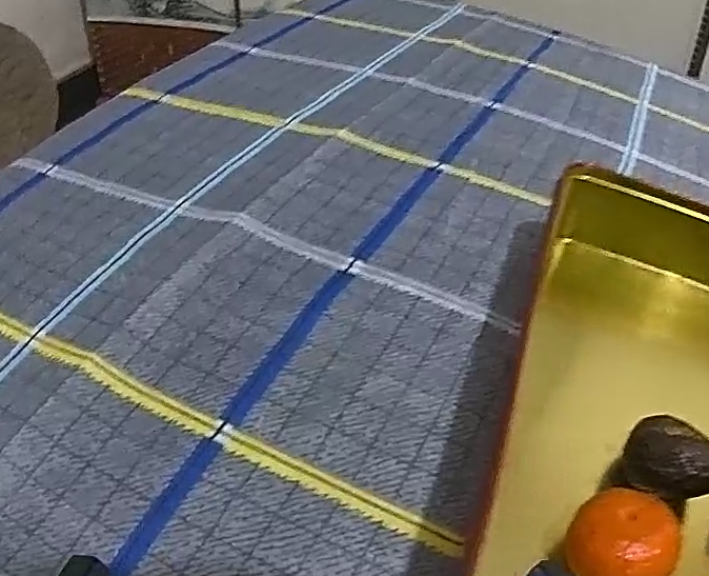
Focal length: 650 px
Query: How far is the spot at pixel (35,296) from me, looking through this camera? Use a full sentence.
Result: The camera sees the spot at pixel (35,296) at a depth of 11.2 inches.
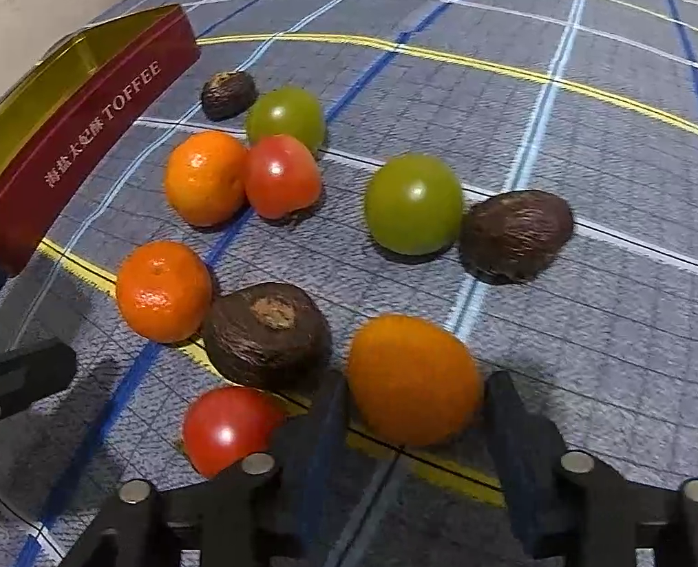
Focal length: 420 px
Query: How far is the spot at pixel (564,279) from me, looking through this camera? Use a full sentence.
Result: The camera sees the spot at pixel (564,279) at a depth of 5.6 inches.
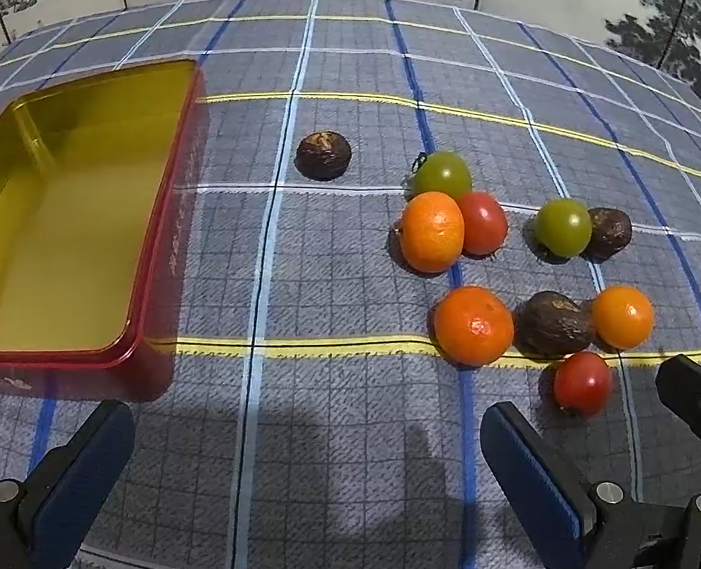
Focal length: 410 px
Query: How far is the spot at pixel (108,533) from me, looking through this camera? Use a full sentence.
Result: The camera sees the spot at pixel (108,533) at a depth of 5.1 inches.
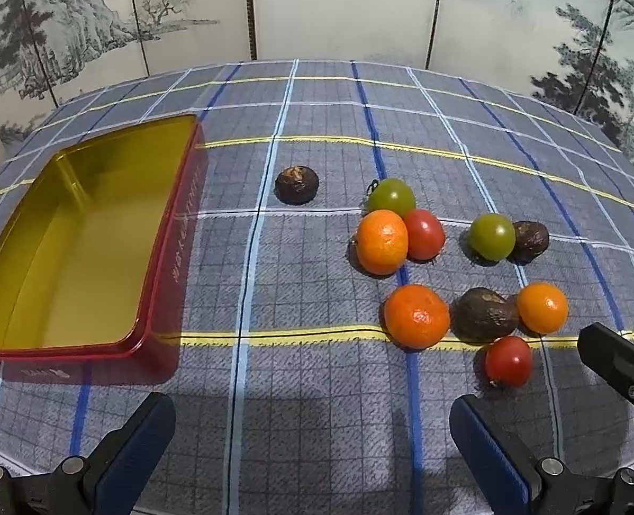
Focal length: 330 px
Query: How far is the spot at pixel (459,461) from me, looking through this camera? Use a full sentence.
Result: The camera sees the spot at pixel (459,461) at a depth of 5.4 inches.
